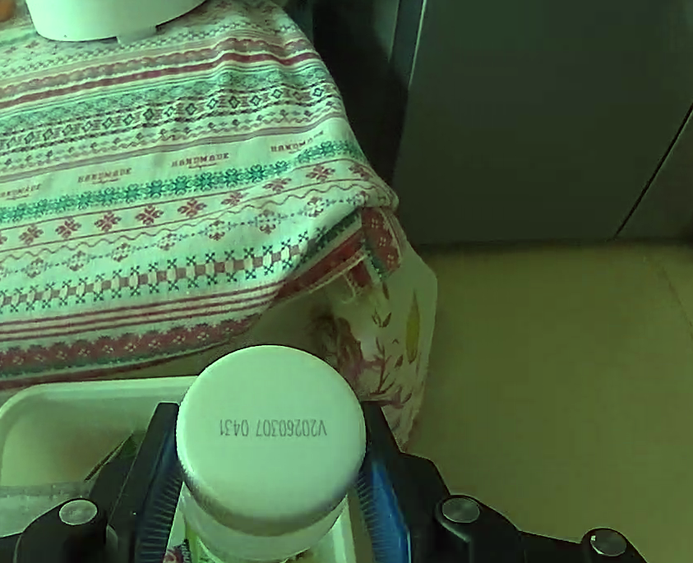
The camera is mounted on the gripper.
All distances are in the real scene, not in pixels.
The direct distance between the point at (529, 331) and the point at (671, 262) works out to 0.380 m.
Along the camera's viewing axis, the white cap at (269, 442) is 0.098 m out.
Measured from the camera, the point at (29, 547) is 0.057 m away.
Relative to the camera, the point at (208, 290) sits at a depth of 0.278 m.
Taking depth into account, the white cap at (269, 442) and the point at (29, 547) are 0.052 m apart.
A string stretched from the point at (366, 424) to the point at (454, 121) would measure 0.457 m.
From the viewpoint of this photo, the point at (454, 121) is 0.506 m away.
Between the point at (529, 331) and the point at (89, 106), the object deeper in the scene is the point at (529, 331).
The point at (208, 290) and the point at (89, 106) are 0.230 m apart.
